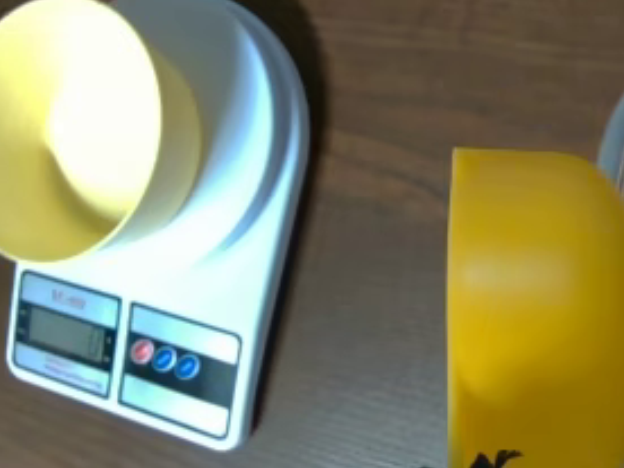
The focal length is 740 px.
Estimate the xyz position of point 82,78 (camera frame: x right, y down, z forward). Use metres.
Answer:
(-0.107, -0.074, 0.379)

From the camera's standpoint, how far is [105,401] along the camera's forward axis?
405 mm

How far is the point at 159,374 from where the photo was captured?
15.26 inches

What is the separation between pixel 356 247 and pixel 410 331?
5.0cm

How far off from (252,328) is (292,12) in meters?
0.164

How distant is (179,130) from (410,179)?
108 millimetres

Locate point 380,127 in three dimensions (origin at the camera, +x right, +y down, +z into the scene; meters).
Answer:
(0.035, -0.052, 0.365)

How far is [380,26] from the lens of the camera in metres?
0.370

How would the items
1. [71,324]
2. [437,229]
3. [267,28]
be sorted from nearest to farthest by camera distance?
[437,229]
[267,28]
[71,324]

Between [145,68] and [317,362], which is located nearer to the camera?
[145,68]

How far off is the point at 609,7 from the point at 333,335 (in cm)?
20.2

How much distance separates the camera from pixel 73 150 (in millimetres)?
392

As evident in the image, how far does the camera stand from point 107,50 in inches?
14.21

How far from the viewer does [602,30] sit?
0.322 meters

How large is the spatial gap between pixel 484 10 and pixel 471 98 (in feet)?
0.140

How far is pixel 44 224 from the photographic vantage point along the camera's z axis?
14.75 inches

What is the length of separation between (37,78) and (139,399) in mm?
166

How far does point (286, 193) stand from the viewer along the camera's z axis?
36.1cm

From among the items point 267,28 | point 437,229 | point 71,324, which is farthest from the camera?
point 71,324

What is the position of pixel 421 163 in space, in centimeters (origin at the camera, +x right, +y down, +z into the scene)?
(5.4, -3.4, 35.4)

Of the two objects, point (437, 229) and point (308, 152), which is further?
point (308, 152)

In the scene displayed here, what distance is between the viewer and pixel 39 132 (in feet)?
1.297

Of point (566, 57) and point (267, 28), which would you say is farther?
point (267, 28)
